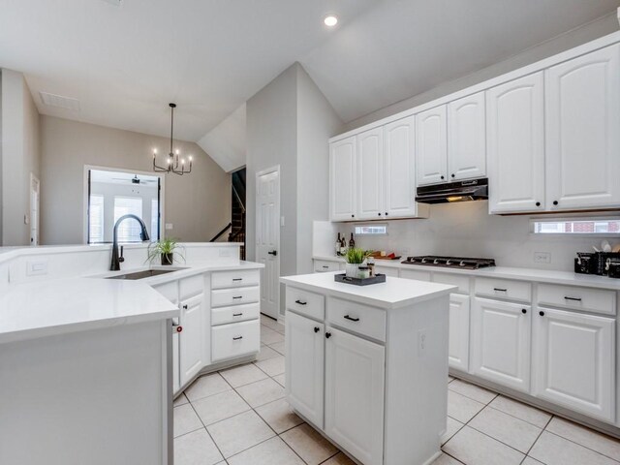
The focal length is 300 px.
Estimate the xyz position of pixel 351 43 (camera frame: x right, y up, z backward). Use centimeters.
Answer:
(47, 217, -347)

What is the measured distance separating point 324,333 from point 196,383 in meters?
1.46

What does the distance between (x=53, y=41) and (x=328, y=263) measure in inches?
160

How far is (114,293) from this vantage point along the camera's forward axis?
1.29m

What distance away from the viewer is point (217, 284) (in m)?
2.62

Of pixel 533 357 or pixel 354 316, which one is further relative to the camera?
pixel 533 357

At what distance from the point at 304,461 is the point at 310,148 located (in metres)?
3.40

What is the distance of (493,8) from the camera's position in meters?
2.63

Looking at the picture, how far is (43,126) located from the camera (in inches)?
217

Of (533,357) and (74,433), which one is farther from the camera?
(533,357)

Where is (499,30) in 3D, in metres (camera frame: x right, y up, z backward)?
(1.71, 1.82, -2.74)

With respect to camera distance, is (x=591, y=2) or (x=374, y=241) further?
(x=374, y=241)

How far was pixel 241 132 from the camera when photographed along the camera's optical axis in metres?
6.03

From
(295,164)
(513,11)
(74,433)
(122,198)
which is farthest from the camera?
(122,198)

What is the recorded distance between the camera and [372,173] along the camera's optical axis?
12.0 feet

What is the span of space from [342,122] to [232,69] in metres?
1.70

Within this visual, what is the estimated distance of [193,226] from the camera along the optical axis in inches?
288

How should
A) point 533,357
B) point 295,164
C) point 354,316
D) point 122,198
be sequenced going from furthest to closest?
point 122,198, point 295,164, point 533,357, point 354,316

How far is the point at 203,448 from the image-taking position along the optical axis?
1.72m

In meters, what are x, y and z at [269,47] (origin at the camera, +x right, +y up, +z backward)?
(-0.49, 2.23, -3.66)

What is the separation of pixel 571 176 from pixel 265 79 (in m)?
3.85

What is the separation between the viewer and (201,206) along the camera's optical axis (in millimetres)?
7441

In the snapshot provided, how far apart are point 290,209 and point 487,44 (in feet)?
8.92
